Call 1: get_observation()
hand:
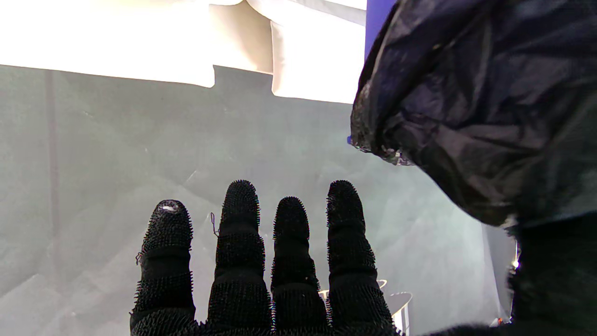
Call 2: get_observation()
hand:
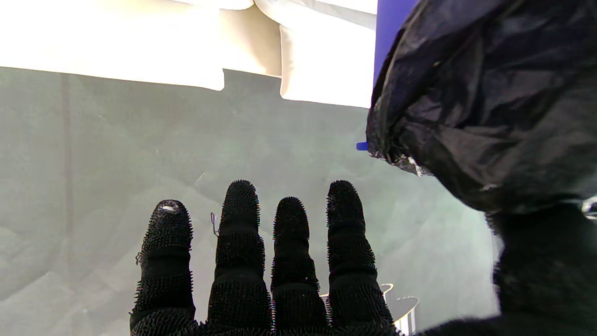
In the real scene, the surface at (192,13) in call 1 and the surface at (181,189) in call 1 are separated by 12.1 in, point to point.
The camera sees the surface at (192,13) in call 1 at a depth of 17.5 in.
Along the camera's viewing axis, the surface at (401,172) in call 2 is 27.3 in out.
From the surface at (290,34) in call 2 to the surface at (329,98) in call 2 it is 6.2 in.
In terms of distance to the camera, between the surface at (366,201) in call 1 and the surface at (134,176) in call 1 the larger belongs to the surface at (366,201) in call 1.
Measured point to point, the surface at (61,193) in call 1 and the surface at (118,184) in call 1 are 2.7 in apart.
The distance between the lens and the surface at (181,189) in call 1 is 17.3 in.
